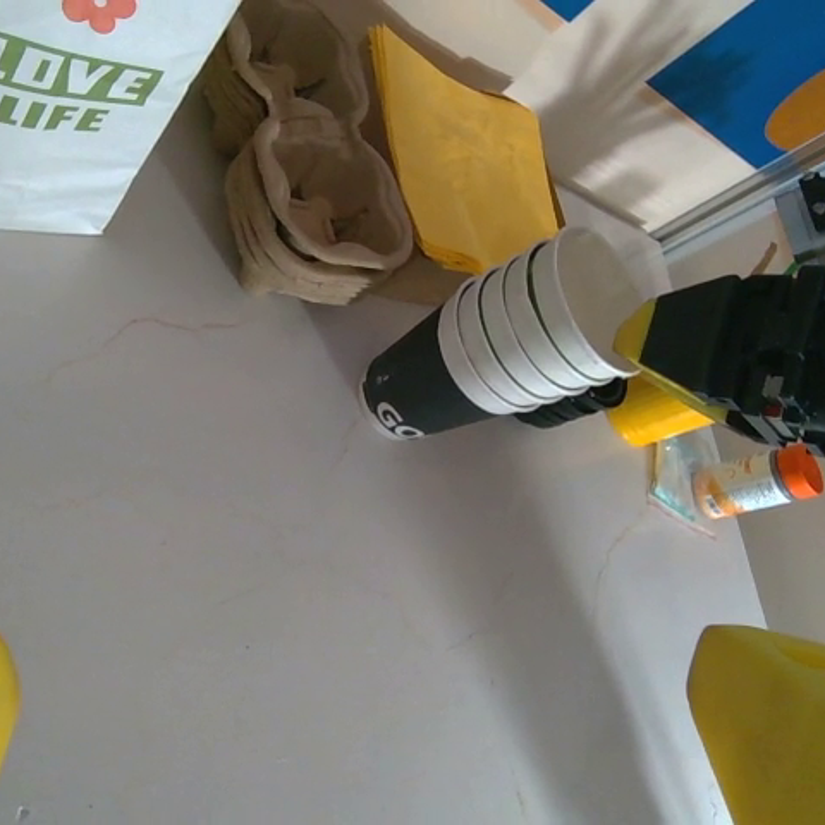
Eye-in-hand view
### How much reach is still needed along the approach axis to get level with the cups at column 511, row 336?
Around 27.6 centimeters.

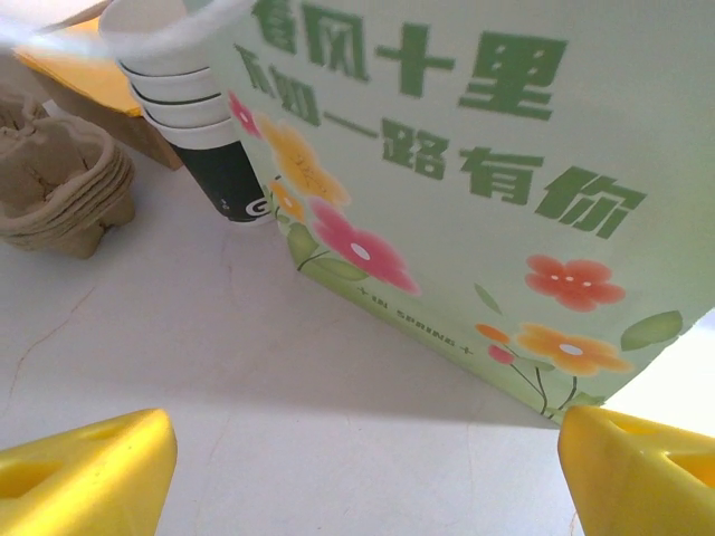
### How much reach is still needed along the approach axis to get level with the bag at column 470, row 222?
Around 7.4 centimeters.

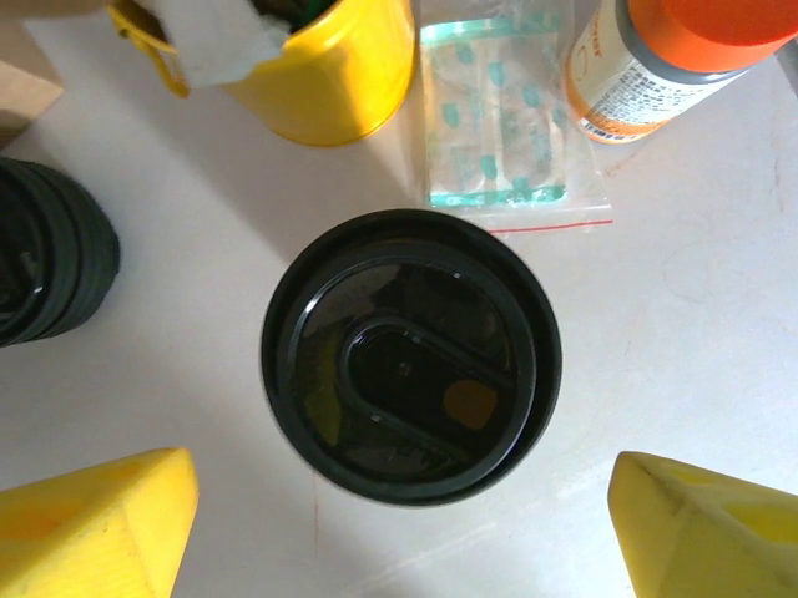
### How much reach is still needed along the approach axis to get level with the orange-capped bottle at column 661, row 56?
Around 9.8 centimeters.

